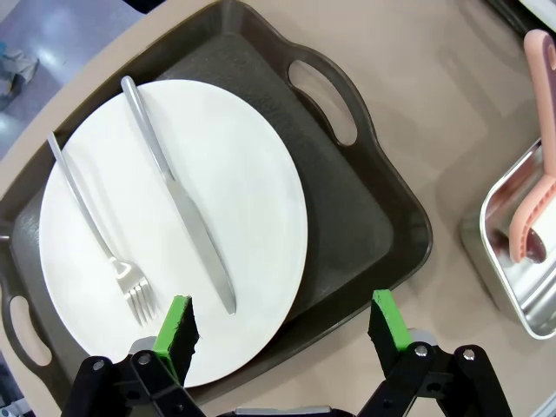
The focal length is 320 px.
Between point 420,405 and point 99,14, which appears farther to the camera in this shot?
point 99,14

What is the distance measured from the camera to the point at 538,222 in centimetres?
17.6

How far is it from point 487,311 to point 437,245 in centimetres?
7.8

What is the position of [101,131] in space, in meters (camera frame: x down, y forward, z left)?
(-0.074, 0.251, 0.161)

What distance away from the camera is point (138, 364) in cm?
8.9

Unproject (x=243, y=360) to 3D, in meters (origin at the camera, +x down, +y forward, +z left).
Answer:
(0.109, 0.216, 0.025)

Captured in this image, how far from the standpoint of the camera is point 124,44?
29.0 centimetres

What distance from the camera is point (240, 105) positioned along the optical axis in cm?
23.8

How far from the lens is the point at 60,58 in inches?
52.95

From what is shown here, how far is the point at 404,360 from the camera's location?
8.6cm

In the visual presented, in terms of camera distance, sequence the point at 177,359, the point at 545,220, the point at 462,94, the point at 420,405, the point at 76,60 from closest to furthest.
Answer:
the point at 177,359
the point at 545,220
the point at 420,405
the point at 462,94
the point at 76,60

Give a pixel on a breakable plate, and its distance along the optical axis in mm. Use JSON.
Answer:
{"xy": [248, 174], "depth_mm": 234}

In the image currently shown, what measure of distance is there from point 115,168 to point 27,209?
0.493 ft

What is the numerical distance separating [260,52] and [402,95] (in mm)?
133

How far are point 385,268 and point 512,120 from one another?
19.3 cm

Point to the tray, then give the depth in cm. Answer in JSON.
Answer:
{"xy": [352, 230], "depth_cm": 23.6}

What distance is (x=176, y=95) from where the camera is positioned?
0.25 meters

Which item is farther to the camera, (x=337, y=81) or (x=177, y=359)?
(x=337, y=81)

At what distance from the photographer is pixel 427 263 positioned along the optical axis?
23.0cm

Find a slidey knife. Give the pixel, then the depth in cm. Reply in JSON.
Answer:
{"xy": [178, 195], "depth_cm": 24.0}
